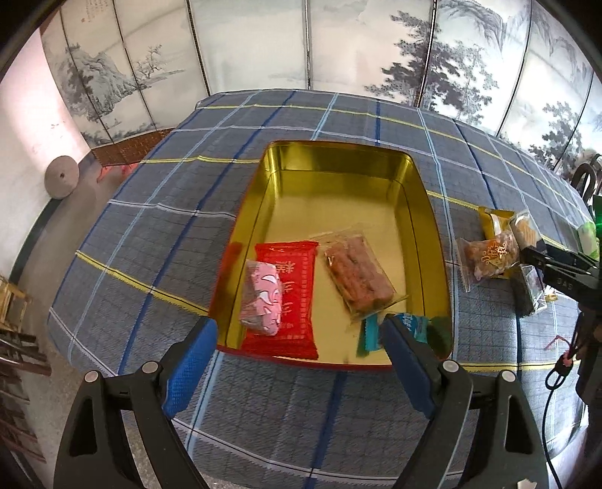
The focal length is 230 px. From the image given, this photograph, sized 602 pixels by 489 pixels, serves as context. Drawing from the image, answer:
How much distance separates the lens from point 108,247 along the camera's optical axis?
247 millimetres

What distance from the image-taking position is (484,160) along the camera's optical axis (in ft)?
1.072

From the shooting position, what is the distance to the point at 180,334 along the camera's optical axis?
187mm

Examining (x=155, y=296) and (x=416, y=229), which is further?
(x=416, y=229)

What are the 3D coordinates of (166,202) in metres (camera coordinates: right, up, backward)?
(-0.187, 0.075, -0.280)

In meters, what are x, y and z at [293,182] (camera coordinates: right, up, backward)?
(-0.009, 0.092, -0.281)

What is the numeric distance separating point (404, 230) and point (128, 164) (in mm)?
2006

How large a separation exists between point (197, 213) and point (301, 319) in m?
0.187

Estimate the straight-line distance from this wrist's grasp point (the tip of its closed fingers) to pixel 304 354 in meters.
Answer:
0.058

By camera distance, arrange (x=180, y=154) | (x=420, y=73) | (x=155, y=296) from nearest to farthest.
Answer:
(x=155, y=296), (x=180, y=154), (x=420, y=73)

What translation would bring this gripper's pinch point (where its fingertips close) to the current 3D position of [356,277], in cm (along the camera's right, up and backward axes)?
(4.7, 1.6, -5.9)

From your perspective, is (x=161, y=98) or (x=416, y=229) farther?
(x=161, y=98)

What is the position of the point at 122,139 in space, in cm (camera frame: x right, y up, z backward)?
(-129.8, 85.0, -115.5)

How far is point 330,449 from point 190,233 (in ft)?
0.852

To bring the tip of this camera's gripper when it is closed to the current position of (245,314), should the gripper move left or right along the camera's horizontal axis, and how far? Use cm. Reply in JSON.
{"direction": "left", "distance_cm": 3.7}

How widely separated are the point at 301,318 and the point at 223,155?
0.934 ft

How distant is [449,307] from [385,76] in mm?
987

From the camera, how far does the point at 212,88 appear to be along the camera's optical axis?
859 millimetres

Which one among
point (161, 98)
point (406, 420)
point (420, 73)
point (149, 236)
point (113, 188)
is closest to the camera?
point (406, 420)

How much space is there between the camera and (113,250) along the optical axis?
243 millimetres

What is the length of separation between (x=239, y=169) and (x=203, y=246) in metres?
0.133

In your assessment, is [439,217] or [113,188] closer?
[439,217]

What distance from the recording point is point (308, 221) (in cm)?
24.9

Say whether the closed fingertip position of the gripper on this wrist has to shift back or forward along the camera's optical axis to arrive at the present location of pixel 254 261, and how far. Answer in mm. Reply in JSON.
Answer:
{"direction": "forward", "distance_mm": 41}

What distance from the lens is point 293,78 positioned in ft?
2.663

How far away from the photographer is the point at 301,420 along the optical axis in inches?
5.83

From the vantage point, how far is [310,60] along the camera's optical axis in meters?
0.724
